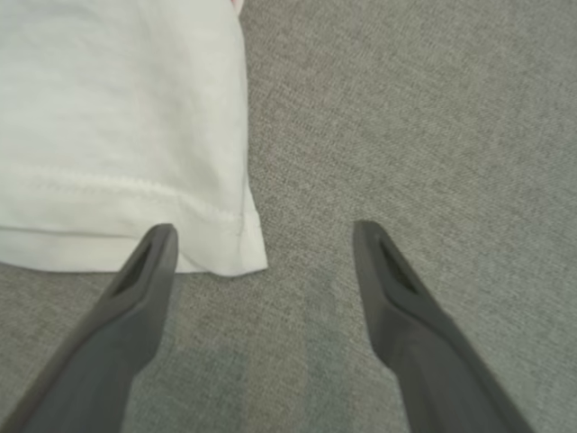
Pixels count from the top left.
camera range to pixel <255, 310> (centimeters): 13.4
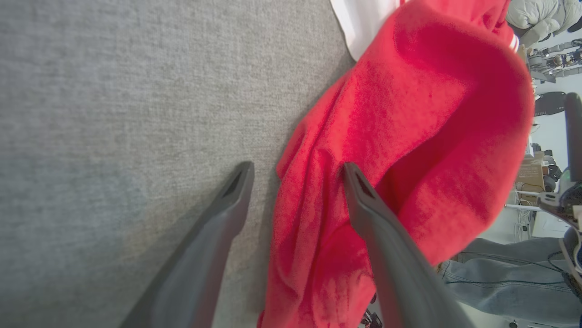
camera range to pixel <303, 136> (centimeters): 10.6
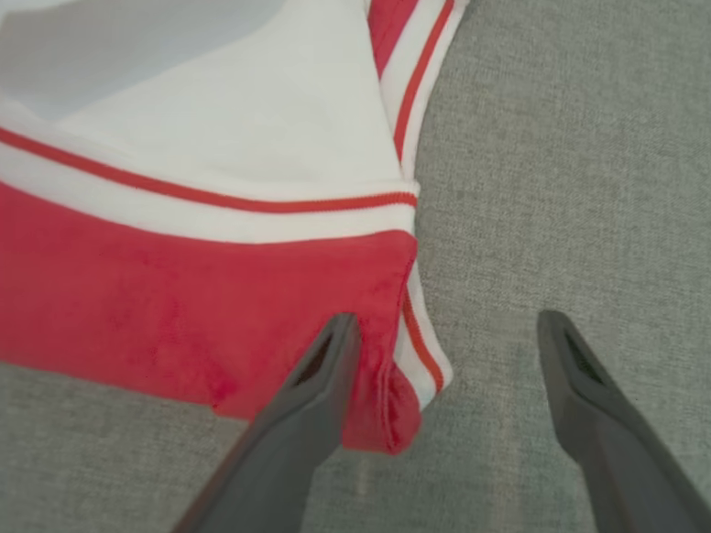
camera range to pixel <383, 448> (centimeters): 11.8
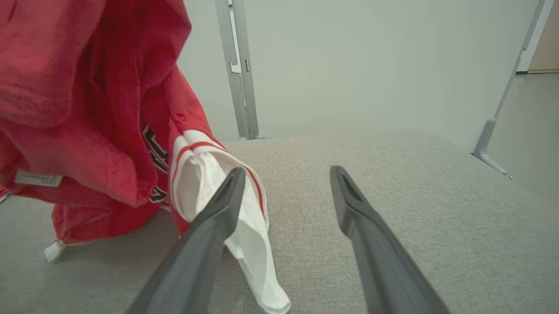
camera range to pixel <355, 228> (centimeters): 7.7
